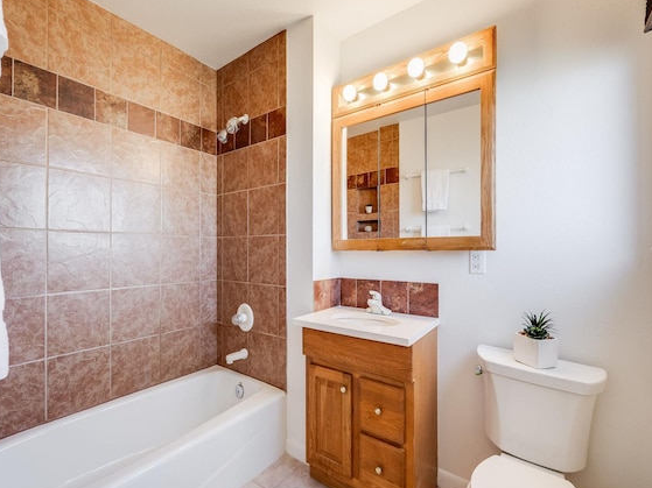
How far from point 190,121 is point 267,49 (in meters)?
0.70

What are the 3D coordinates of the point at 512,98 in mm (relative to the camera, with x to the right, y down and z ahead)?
(840, -659, 1489)

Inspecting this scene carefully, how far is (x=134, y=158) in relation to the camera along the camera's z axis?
1.82m

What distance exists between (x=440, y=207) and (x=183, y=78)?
1.87m

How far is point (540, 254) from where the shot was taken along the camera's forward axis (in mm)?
1410

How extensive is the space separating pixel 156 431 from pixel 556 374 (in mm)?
2072

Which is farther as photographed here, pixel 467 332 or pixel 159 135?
pixel 159 135

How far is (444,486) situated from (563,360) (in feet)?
2.87

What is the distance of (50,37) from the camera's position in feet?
4.95

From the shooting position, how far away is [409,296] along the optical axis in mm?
1733

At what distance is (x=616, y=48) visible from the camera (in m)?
1.29

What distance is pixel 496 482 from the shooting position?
1.09 m

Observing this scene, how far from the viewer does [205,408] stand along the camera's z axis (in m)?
2.05

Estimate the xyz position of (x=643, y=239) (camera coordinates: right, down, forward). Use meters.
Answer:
(1.17, -0.02, 1.23)

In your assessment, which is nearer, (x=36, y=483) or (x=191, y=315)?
(x=36, y=483)

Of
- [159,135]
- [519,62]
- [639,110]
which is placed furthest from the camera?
[159,135]

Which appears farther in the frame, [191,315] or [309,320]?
[191,315]

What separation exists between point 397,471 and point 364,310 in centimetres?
78

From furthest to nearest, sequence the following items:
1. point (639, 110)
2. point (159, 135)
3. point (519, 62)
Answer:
1. point (159, 135)
2. point (519, 62)
3. point (639, 110)

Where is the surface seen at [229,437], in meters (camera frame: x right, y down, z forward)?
(-0.49, 0.96, 1.50)

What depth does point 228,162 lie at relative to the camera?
2223 millimetres

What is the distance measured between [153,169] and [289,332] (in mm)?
1320

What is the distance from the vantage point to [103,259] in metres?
1.67
